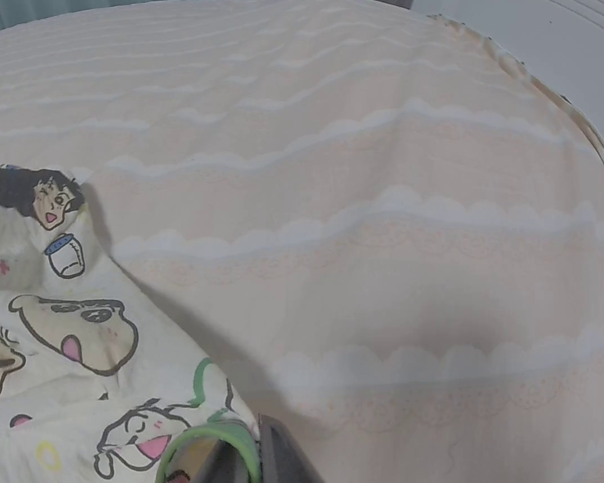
Tell me by how much the point at (166, 103) is farther from the camera than the point at (437, 405). In centimetres, please. Answer in a sentence.
Seen from the camera, the point at (166, 103) lies further off than the point at (437, 405) by about 16.4 cm.

Tell me by how much the point at (341, 227) is farther from the camera than the point at (405, 395). In centimetres, please. Answer in a sentence.
Seen from the camera, the point at (341, 227) lies further off than the point at (405, 395) by about 4.2 cm.

Tell me by how much the point at (77, 70) is farther from the camera than the point at (133, 187). In centimetres, please. Answer in a sentence.
Seen from the camera, the point at (77, 70) lies further off than the point at (133, 187) by about 14.5 cm.

What's the depth of the point at (450, 355) in this frame? In centimetres, please. Answer in a sentence.
The distance from the camera to the point at (450, 355) is 12.1 cm.

Between the point at (450, 355) and the point at (405, 395), what's the distance? In centimetres, please. Answer in a sentence.
The distance of the point at (450, 355) from the point at (405, 395) is about 2.8 cm.

